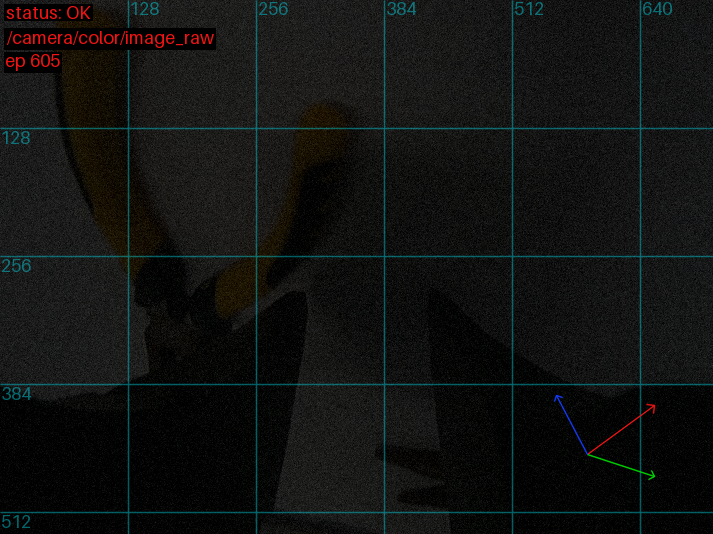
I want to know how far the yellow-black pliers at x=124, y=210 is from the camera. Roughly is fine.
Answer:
Roughly 5 in from the viewpoint.
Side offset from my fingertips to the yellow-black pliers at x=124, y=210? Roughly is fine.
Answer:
I'd say 3 in left.
